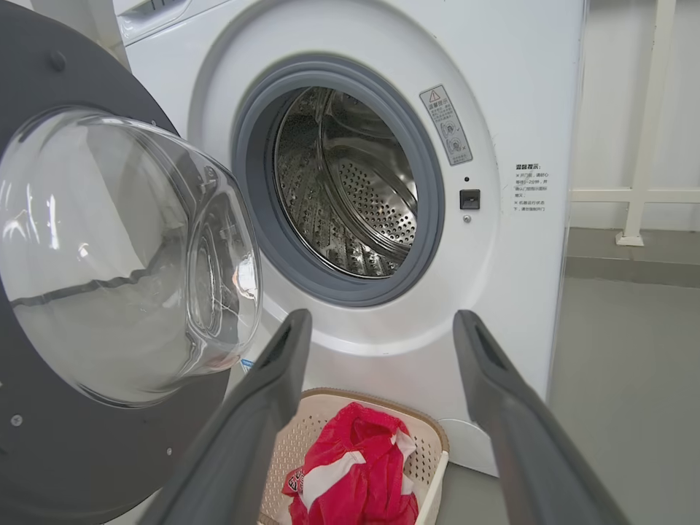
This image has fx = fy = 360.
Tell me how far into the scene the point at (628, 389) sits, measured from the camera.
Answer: The point at (628, 389) sits 699 millimetres from the camera.
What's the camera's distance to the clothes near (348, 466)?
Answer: The clothes near (348, 466) appear at a camera distance of 506 millimetres.
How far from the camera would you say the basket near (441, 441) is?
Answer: The camera depth at the basket near (441, 441) is 502 millimetres.
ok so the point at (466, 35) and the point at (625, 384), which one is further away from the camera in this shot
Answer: Of the point at (466, 35) and the point at (625, 384), the one with the larger depth is the point at (625, 384).
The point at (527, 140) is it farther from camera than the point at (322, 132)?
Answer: no
